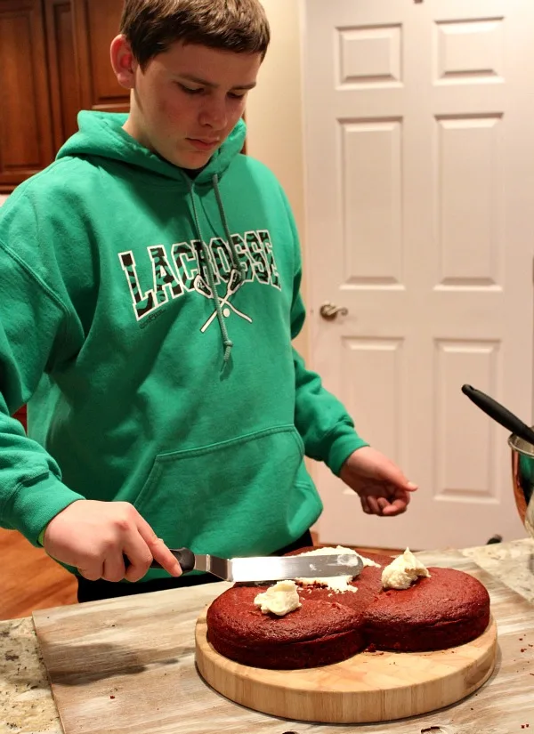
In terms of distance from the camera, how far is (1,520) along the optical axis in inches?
39.5

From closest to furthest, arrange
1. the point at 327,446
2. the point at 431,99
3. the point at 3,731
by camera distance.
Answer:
the point at 3,731 → the point at 327,446 → the point at 431,99

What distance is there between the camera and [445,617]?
97 centimetres

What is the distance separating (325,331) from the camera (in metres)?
3.34

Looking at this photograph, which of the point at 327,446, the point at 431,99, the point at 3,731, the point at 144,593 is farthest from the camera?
the point at 431,99

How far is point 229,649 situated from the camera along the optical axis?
966 mm

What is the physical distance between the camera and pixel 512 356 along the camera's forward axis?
10.5 ft

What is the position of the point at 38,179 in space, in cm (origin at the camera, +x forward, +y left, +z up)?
(114, 30, 25)

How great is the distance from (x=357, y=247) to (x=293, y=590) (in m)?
2.41

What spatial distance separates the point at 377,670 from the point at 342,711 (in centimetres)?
6

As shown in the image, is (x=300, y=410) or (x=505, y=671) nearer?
(x=505, y=671)

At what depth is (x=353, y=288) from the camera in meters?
3.29

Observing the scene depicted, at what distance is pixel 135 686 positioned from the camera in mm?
970

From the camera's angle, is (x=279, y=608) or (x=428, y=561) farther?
(x=428, y=561)

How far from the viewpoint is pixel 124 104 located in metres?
3.41

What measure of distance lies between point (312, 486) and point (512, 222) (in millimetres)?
2011

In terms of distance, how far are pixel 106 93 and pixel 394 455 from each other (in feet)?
6.02

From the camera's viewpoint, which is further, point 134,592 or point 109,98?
point 109,98

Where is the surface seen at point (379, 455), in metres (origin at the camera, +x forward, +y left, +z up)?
(1.36, -0.18, -0.14)

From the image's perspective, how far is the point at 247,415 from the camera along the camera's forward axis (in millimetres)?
1270

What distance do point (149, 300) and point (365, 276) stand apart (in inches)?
86.3

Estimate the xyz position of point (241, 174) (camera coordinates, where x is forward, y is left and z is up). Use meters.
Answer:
(1.40, 0.04, 0.31)

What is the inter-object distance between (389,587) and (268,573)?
5.8 inches
